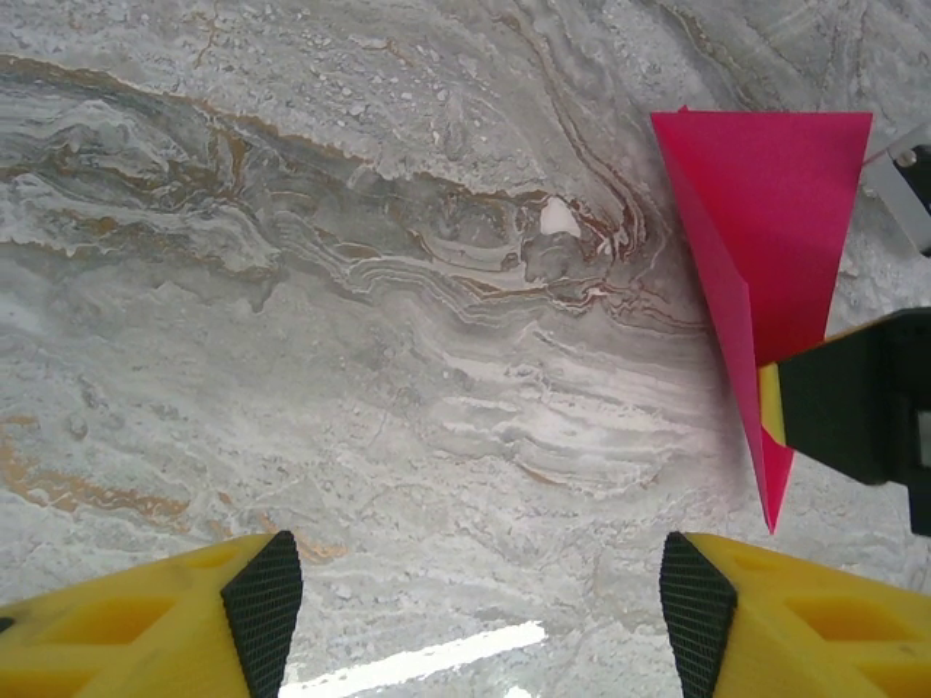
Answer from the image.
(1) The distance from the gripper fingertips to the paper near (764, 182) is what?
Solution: The gap is 255 mm.
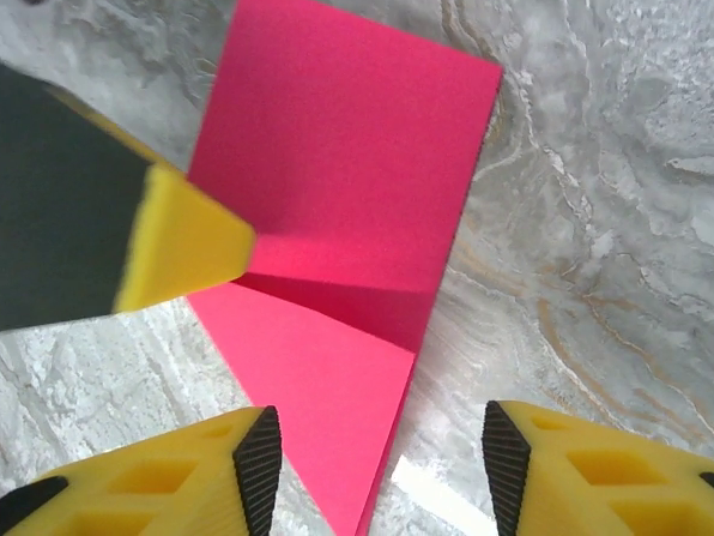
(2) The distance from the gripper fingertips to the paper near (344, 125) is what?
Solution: The gap is 106 mm.
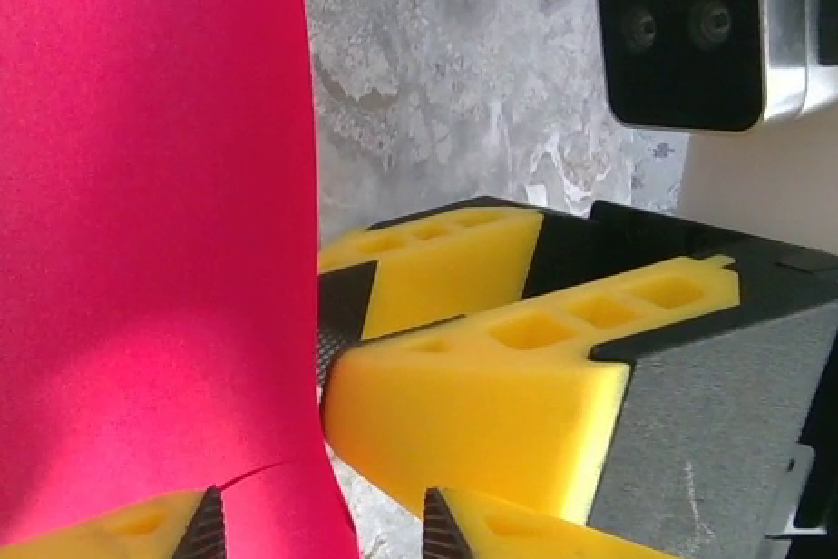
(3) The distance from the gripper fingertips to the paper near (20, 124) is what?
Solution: The gap is 66 mm.
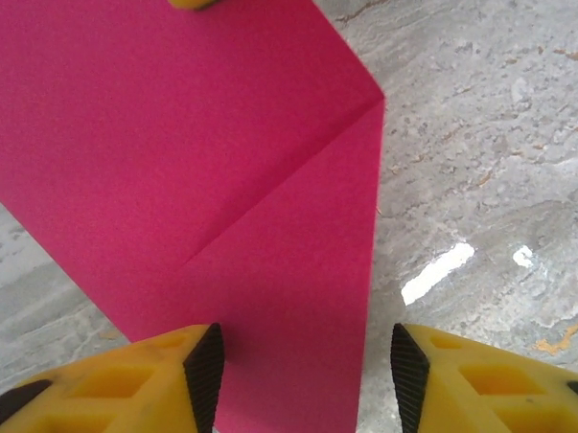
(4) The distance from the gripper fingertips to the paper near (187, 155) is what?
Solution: The gap is 57 mm.
